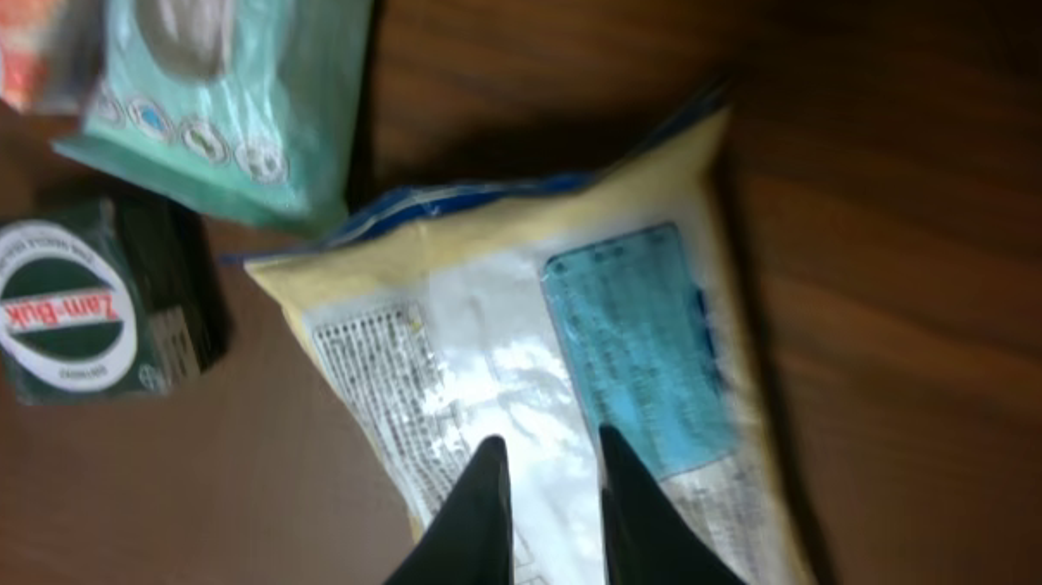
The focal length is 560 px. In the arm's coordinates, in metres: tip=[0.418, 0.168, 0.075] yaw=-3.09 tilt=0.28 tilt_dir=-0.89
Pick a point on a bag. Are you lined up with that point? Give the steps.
Bag: at (219, 121)
Going straight down, the gripper lands at: (563, 384)
Offset right in the picture ≈ -0.087 m
Offset up in the picture ≈ 0.062 m
Picture right, in the arm's axes = (cos(yaw), sin(yaw)) = (cos(-3.09), sin(-3.09)) = (-0.999, -0.052)
Picture up, in the arm's axes = (-sin(yaw), cos(yaw)) = (0.052, -0.999)
Move = offset right * picture right + offset up * picture up = -0.087 * (-0.999, -0.052) + 0.062 * (0.052, -0.999) = (0.090, -0.057) m
New position = tip + move = (0.418, 0.168) + (0.090, -0.057) = (0.508, 0.111) m
Length of the move = sqrt(0.090^2 + (-0.057)^2) = 0.107 m
Lined up (within 0.02 m)? 0.107 >= 0.02, so no
